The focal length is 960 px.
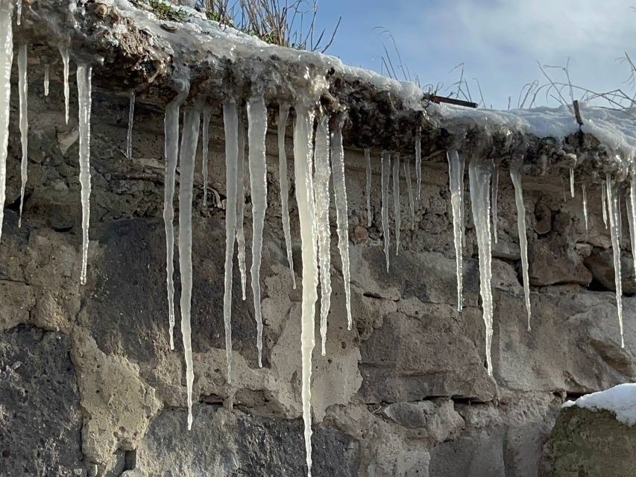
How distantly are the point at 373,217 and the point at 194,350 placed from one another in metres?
0.67

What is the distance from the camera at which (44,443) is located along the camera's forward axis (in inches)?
79.9

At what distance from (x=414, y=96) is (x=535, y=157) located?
0.44m

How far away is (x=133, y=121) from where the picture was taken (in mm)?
2285

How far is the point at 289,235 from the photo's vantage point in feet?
7.62

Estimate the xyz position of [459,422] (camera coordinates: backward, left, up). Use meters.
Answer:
(-2.65, -0.39, -0.51)

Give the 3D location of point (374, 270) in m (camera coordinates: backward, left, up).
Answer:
(-2.61, -0.15, -0.09)

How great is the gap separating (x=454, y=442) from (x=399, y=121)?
91 centimetres

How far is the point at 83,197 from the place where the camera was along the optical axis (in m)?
1.98

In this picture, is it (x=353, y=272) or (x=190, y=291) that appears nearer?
(x=190, y=291)

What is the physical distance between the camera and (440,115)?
7.95 feet

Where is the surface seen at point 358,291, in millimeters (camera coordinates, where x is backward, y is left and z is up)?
(-2560, -108, -140)

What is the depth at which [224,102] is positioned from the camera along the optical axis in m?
2.15

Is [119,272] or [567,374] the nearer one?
[119,272]

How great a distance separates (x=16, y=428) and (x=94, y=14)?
34.1 inches

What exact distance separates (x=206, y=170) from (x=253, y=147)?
0.19 metres

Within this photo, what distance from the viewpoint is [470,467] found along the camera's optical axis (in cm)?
263

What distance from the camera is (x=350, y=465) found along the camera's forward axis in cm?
244

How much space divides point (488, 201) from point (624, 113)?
1.18 meters

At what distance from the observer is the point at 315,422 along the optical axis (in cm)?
242

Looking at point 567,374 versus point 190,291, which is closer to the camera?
point 190,291
